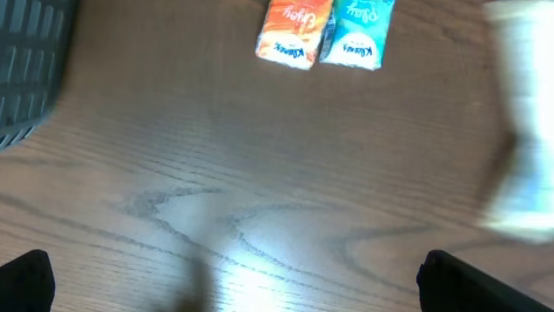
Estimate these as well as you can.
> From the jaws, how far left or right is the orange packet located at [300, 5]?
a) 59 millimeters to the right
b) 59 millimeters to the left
a
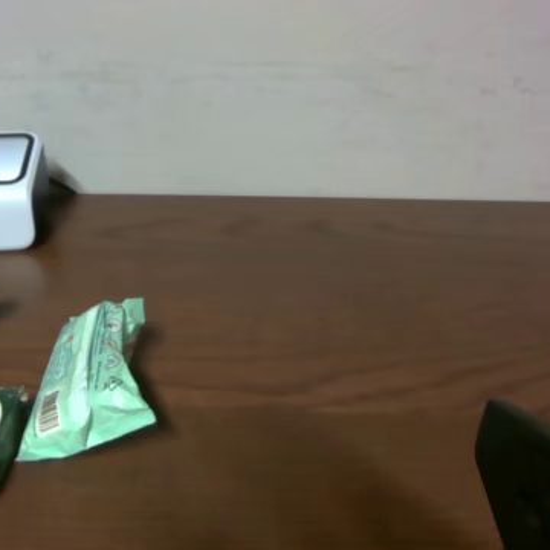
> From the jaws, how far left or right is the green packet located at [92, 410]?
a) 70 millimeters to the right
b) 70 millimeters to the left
b
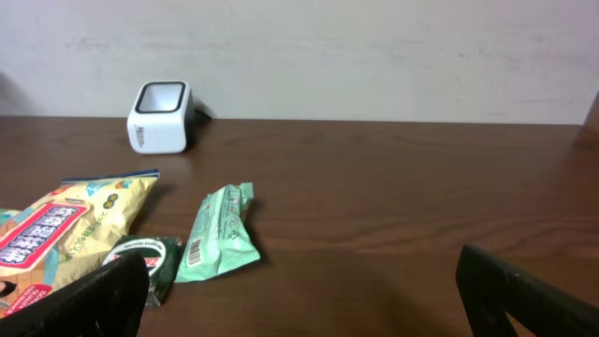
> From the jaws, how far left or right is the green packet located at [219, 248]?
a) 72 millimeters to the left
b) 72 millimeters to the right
a
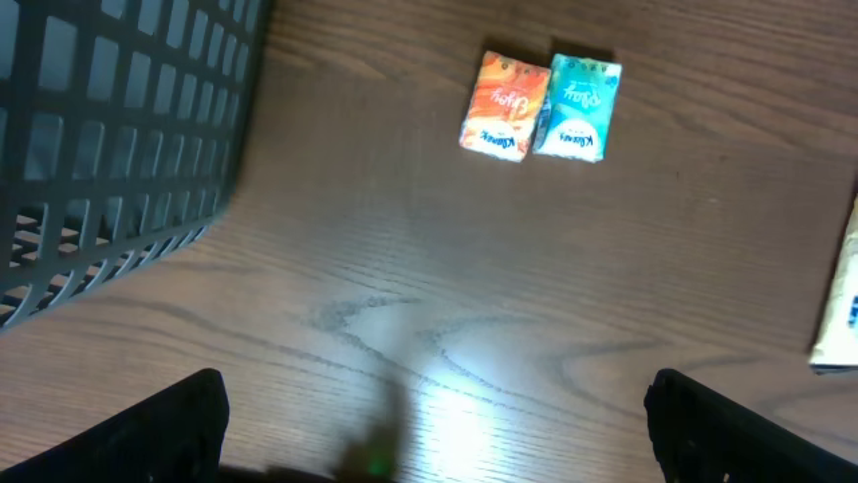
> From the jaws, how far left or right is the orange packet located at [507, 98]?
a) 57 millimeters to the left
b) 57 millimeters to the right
b
